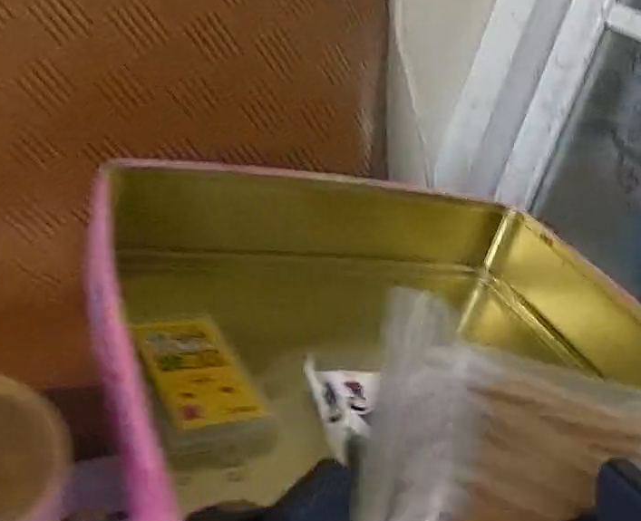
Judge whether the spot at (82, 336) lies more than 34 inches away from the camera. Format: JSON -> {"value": false}
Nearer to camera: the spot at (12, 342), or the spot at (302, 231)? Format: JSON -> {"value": "spot at (12, 342)"}
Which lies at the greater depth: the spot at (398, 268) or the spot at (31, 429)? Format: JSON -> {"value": "spot at (398, 268)"}
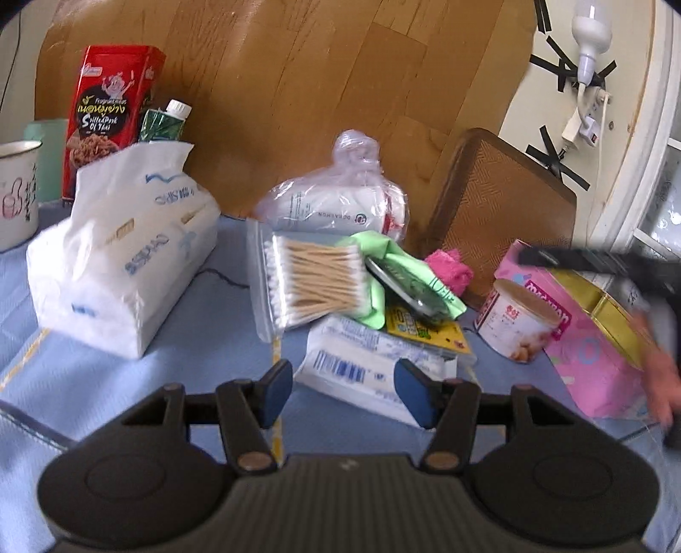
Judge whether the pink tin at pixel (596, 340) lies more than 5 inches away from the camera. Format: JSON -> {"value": true}
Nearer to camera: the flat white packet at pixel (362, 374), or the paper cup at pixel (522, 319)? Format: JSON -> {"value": "flat white packet"}
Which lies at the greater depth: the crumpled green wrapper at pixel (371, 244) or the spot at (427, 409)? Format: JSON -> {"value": "crumpled green wrapper at pixel (371, 244)"}
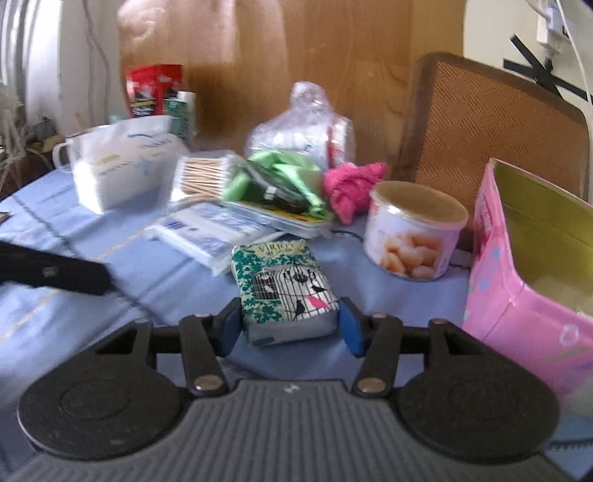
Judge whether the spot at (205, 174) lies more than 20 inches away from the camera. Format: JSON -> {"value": false}
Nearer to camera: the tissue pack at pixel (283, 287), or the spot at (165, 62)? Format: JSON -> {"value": "tissue pack at pixel (283, 287)"}
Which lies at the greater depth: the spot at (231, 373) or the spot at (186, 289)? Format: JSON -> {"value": "spot at (186, 289)"}
